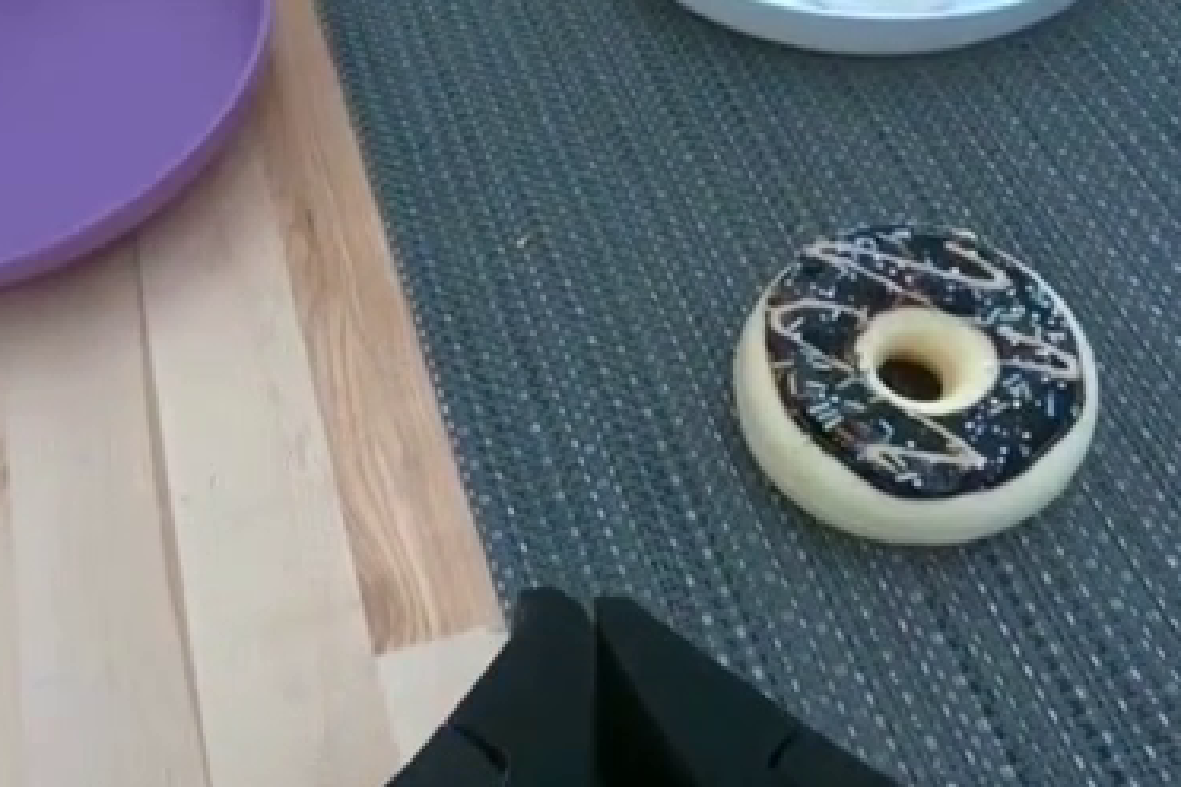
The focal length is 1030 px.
Say the cream mini donut seen at 912,360 is blown rightward. Does it drift toward the middle or the edge of the image? Format: JSON
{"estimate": "the edge"}
Is the cream mini donut seen at 912,360 neither right of the centre nor in the exact middle of the photo? Format: JSON
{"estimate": "no"}
